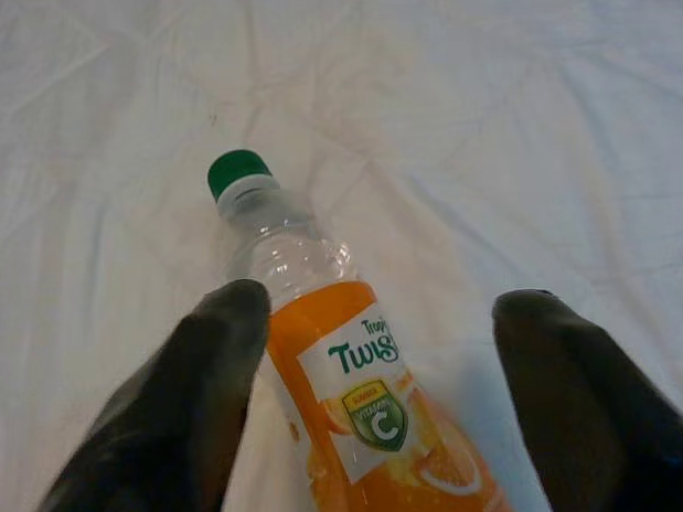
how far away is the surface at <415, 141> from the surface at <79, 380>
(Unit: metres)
0.227
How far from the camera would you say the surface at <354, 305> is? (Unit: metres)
0.163
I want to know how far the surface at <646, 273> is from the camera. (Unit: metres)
0.202
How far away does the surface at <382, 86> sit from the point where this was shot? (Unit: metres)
0.281
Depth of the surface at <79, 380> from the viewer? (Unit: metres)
0.237
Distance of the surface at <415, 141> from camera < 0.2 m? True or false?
False.
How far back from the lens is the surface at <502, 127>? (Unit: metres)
0.250
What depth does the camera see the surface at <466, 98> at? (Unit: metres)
0.264
